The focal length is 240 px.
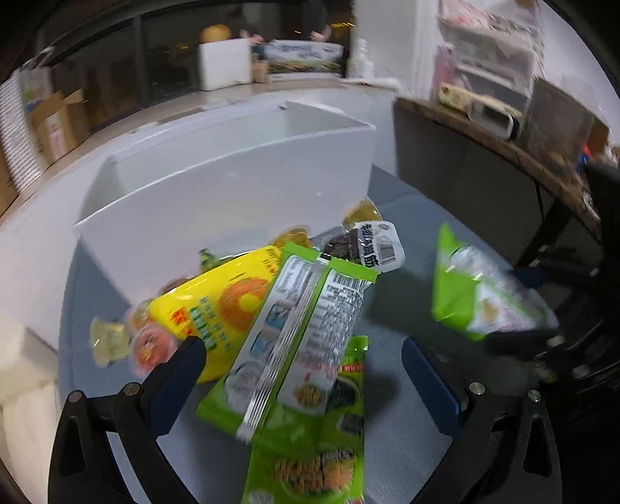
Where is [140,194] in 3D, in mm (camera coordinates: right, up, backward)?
(-115, 52, -131)

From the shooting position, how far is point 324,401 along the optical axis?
0.128 meters

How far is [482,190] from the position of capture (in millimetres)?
700

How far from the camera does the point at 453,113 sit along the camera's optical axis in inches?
17.61

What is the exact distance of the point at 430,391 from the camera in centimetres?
7.5

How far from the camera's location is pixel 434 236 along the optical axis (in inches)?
10.88

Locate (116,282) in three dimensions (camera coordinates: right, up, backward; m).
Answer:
(-0.160, -0.012, -0.156)

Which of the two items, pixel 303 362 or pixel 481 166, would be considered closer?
pixel 303 362

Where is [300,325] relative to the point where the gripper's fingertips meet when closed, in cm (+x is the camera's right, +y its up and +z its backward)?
(-0.3, -0.2, -2.0)

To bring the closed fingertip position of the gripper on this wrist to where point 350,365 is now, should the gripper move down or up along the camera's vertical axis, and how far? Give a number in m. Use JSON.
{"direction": "down", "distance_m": 0.033}

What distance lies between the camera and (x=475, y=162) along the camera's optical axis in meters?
0.661

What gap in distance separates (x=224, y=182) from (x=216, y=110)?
1.011ft

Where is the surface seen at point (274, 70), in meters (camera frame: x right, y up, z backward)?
(-0.100, 0.636, -0.567)

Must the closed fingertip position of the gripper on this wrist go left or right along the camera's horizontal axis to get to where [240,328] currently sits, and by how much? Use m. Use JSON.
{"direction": "left", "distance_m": 0.047}

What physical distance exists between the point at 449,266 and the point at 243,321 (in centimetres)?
14.5

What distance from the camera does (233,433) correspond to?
11.6cm

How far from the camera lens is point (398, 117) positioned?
0.583m

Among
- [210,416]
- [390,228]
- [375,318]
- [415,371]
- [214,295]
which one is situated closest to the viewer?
[415,371]

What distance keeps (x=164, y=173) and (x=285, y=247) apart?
0.835ft

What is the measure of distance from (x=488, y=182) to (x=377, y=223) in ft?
2.612

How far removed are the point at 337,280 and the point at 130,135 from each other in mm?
427

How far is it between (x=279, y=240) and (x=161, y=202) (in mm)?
114

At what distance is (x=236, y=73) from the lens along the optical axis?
56.5cm

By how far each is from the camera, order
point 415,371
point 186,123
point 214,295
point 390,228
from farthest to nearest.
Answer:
1. point 186,123
2. point 390,228
3. point 214,295
4. point 415,371

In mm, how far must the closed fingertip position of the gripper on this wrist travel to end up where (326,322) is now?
25

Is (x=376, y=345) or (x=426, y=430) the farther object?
(x=376, y=345)
